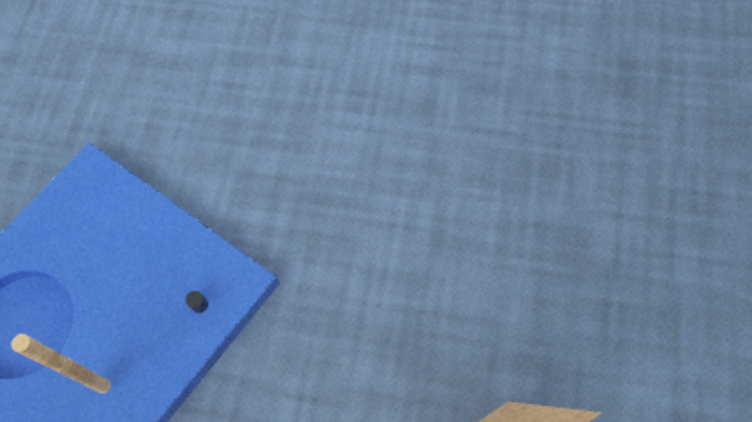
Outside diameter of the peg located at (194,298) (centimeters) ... 0.7 cm
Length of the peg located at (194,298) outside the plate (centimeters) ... 0.7 cm
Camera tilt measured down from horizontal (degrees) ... 65 deg
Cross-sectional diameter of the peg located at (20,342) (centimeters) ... 0.5 cm
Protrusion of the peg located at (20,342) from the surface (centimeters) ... 6.2 cm
